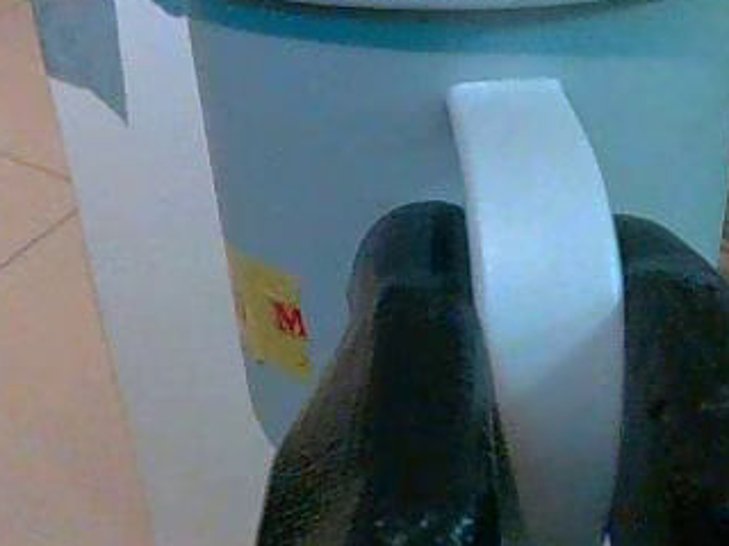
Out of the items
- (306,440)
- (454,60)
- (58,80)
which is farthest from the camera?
(58,80)

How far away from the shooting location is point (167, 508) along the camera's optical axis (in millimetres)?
891

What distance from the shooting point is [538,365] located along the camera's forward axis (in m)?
0.07

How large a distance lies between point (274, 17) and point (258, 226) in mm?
38

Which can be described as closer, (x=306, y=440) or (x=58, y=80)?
(x=306, y=440)

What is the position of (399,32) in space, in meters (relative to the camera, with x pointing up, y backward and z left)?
(0.025, -0.095, -0.004)

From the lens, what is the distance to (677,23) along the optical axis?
0.337ft

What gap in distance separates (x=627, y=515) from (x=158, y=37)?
1.548ft

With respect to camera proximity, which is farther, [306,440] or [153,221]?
[153,221]

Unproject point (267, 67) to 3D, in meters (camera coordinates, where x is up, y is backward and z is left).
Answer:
(0.025, -0.110, 0.012)

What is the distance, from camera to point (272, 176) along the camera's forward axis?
12.5 cm

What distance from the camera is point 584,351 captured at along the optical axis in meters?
0.07

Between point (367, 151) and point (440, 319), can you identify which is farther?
point (367, 151)

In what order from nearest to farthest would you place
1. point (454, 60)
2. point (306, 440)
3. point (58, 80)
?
point (306, 440) < point (454, 60) < point (58, 80)

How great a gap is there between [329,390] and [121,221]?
58.2 cm

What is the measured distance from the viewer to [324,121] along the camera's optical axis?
0.11 m

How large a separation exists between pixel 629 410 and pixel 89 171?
1.897 ft

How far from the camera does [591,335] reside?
7.4cm

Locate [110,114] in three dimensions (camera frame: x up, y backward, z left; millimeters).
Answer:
(95, -563, 151)

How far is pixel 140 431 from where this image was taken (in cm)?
81.8

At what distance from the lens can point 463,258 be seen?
0.281 feet
